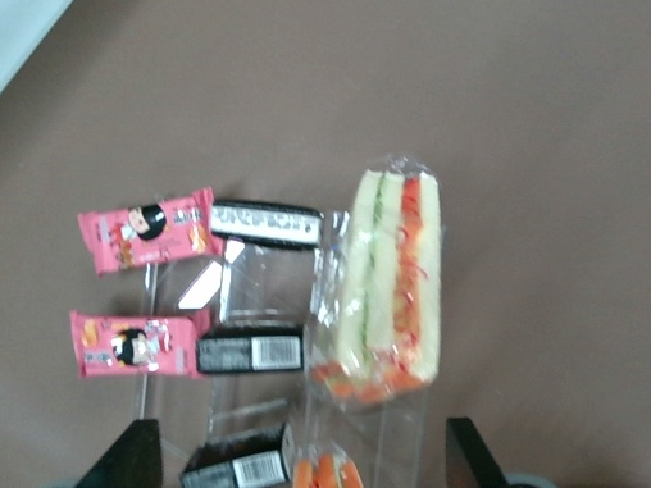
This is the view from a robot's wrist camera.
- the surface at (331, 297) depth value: 278 millimetres
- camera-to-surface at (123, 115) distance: 482 millimetres
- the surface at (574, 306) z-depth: 472 millimetres
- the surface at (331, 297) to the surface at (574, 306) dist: 310 millimetres
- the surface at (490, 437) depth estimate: 475 millimetres
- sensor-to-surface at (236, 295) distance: 477 millimetres
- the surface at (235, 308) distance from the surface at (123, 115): 214 millimetres
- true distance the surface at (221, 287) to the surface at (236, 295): 17 millimetres
